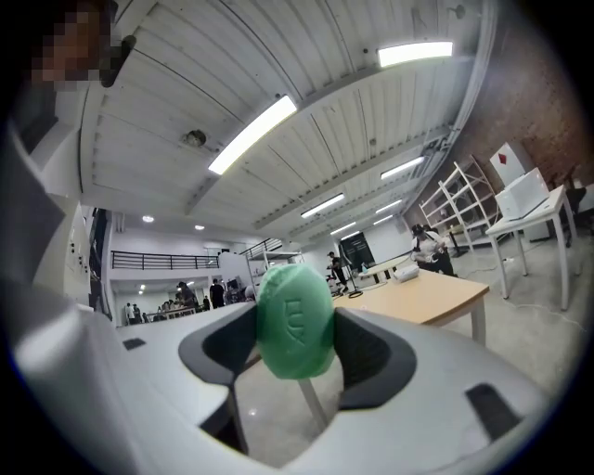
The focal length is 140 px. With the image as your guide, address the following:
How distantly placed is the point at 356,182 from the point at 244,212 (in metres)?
3.207

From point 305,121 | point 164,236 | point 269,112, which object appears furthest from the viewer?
point 164,236

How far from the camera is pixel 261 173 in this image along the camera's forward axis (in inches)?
95.40

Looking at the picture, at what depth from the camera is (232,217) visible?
3505mm

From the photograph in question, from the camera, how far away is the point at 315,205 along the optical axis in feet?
13.978

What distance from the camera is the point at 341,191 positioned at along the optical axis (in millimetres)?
3929

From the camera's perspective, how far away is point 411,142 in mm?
2325

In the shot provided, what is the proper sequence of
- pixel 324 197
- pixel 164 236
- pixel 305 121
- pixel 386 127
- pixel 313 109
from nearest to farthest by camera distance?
1. pixel 313 109
2. pixel 305 121
3. pixel 386 127
4. pixel 324 197
5. pixel 164 236

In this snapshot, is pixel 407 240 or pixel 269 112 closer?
pixel 269 112

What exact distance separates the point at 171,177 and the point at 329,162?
289.2 cm

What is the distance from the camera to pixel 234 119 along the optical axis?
4.405ft

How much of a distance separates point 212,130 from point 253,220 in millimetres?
2817

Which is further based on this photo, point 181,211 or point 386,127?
point 181,211

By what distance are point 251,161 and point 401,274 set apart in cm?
249.7

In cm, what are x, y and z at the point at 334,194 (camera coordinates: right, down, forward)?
(116.9, -124.0, 399.5)

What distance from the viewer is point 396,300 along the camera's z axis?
0.726m

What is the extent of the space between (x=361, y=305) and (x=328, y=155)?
2.564 metres

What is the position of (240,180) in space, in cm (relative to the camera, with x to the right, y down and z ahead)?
(-101.2, -103.3, 241.0)

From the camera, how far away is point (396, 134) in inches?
85.25

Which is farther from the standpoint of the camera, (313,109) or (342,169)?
(342,169)

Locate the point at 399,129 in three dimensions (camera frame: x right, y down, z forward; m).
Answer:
(2.101, -2.151, 2.018)

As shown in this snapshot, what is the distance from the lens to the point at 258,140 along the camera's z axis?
1418mm

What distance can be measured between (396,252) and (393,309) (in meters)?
6.347
